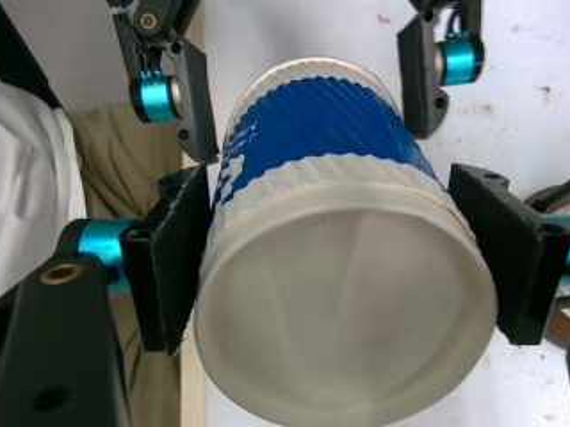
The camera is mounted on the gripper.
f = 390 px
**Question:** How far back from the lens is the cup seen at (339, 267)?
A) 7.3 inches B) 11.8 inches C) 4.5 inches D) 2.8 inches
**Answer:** D) 2.8 inches

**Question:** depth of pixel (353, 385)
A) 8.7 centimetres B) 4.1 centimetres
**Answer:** A) 8.7 centimetres

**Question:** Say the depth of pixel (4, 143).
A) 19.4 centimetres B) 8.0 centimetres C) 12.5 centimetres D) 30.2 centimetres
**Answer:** D) 30.2 centimetres

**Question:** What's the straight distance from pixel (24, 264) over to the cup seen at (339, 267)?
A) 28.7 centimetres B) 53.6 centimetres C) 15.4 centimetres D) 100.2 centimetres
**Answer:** A) 28.7 centimetres

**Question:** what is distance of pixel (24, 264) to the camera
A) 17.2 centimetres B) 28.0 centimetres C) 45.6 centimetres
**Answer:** B) 28.0 centimetres

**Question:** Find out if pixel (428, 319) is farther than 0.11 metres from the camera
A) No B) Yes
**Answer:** A) No

